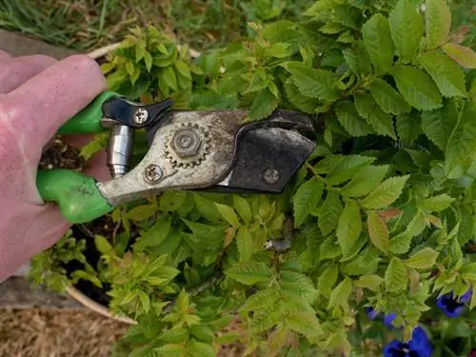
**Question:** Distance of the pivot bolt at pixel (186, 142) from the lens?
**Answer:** Approximately 42.7 centimeters.

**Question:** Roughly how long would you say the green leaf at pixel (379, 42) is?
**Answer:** Approximately 2.3 centimeters.

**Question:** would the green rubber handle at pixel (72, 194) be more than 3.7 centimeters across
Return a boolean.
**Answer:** False

